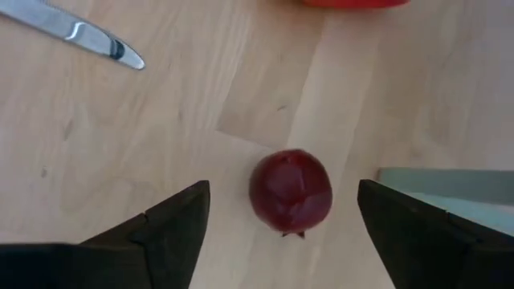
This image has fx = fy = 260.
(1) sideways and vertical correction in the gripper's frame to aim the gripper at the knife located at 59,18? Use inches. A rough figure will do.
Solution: The sideways and vertical offset from the gripper's axis to the knife located at 59,18 is 5 inches to the left and 3 inches up.
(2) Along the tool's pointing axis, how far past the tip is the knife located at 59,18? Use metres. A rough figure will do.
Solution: Roughly 0.08 metres ahead of the tips.
